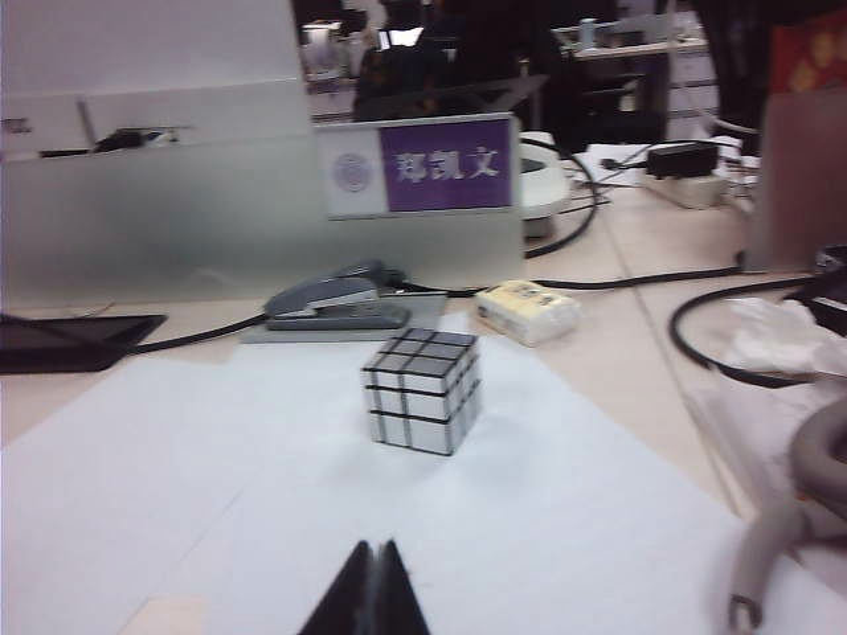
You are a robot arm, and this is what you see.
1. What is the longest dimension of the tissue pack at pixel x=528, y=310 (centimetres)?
I'd put the tissue pack at pixel x=528, y=310 at 8.0 centimetres.
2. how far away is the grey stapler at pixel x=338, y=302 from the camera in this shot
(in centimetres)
Close to 55.0 centimetres.
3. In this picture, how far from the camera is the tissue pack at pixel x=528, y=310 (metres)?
Estimated at 0.496 metres.
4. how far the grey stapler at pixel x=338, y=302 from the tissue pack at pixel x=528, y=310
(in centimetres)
roughly 17.5 centimetres
